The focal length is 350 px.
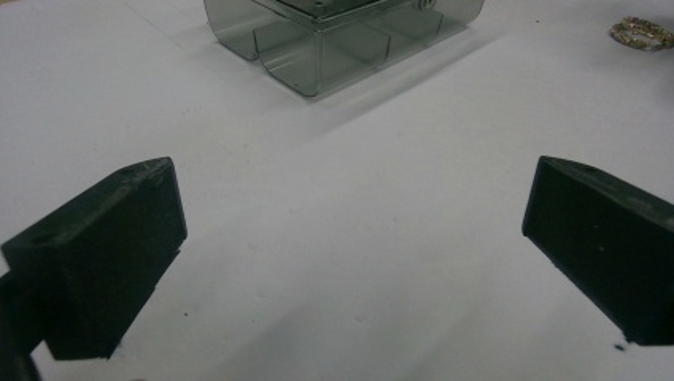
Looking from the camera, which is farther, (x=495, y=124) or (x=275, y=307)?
(x=495, y=124)

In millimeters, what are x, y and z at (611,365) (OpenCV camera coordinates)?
(92, 59, 115)

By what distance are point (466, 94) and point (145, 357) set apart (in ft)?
0.717

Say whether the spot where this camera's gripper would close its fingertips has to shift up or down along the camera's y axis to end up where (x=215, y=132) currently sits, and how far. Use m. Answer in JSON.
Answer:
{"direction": "up", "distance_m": 0.027}

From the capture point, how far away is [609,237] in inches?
2.48

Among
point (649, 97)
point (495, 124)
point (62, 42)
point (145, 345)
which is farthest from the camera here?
point (62, 42)

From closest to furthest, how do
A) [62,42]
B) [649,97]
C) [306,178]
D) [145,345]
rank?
[145,345] < [306,178] < [649,97] < [62,42]

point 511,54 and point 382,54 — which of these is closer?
point 382,54

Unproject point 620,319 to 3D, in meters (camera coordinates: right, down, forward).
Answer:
(0.051, 0.023, 0.062)

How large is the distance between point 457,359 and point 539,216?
0.062 m

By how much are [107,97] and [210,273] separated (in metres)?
0.146

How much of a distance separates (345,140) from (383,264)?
7.7 centimetres

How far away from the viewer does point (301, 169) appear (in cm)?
17.2

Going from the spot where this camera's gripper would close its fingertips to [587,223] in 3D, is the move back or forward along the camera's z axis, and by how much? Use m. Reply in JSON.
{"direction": "back", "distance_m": 0.040}

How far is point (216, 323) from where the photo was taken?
0.120 meters

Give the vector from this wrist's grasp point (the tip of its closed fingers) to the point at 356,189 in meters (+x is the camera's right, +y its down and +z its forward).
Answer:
(0.005, 0.004, 0.056)

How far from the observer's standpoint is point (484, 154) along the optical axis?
183mm

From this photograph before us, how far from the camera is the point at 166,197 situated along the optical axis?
0.078 meters

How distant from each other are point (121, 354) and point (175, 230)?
0.205 feet

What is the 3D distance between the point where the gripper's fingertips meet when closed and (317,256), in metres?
0.046

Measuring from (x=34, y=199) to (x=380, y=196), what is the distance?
0.511 ft

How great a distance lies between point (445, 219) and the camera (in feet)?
0.504

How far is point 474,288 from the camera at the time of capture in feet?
0.434

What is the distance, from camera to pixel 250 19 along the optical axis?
0.723 feet

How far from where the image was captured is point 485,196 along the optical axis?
0.164 m

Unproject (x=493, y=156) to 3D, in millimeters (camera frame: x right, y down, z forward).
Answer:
(83, -18, 183)

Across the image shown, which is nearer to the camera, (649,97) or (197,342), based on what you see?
(197,342)
